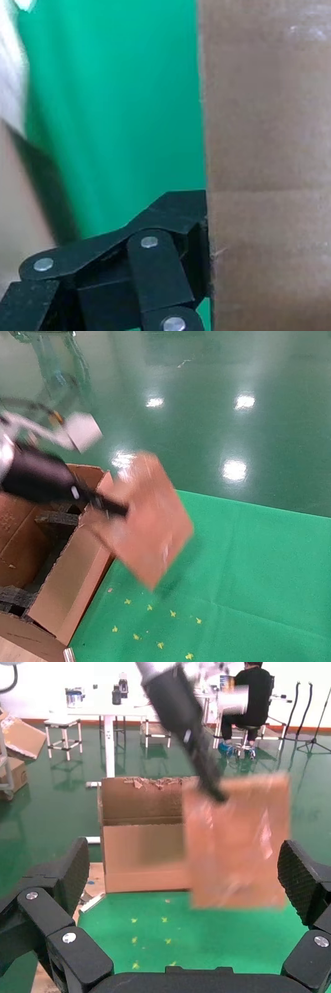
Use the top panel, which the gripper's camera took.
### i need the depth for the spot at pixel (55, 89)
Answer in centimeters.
46 centimeters

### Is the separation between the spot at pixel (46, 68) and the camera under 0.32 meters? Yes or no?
No

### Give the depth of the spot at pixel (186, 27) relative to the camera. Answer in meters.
0.46 meters

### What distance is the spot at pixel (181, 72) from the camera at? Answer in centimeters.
46 centimeters

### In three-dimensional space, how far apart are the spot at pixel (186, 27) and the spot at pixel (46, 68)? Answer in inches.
5 inches

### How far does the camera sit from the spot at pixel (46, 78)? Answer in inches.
18 inches

